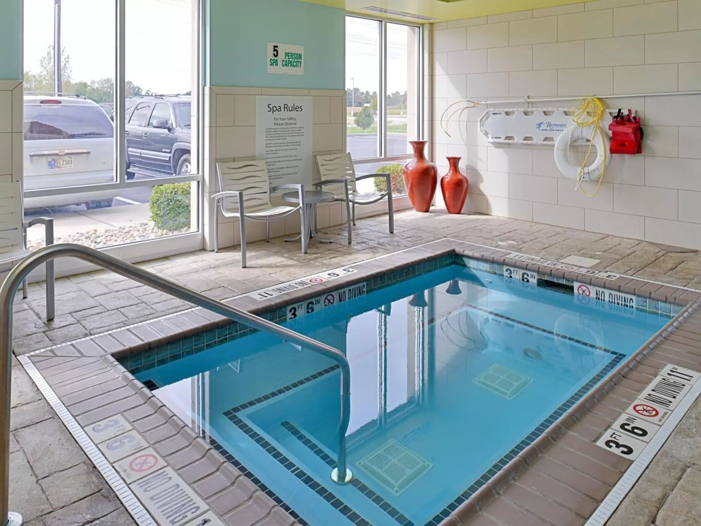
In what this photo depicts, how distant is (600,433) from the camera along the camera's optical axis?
233cm

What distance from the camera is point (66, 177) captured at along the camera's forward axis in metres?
4.49

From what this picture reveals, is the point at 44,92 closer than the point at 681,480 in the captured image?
No

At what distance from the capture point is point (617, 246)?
5.44 m

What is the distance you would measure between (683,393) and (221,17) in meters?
4.41

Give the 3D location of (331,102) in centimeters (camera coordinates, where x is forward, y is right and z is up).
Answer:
(610, -20, 164)

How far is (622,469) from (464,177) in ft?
17.0

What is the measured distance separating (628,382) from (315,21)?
4.52m

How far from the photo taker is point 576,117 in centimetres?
595

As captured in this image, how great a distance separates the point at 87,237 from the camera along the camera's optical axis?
4.72 meters

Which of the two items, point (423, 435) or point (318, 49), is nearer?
point (423, 435)

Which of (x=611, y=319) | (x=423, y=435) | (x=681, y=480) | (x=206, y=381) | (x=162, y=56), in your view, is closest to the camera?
(x=681, y=480)

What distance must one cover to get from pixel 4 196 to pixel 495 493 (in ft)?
11.7

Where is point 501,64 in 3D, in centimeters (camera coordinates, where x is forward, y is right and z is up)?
(657, 167, 219)

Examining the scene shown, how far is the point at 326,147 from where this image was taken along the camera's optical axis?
20.1ft

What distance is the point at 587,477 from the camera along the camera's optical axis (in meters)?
2.05

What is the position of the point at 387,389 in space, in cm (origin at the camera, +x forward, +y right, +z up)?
(316, 20, -67)

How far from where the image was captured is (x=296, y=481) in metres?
2.35

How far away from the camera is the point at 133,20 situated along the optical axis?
470 centimetres

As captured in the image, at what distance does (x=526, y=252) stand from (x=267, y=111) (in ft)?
8.74

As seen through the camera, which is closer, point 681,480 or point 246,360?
point 681,480

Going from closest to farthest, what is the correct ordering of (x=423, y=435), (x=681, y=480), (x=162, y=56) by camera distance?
(x=681, y=480)
(x=423, y=435)
(x=162, y=56)

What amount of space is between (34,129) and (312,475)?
3363 mm
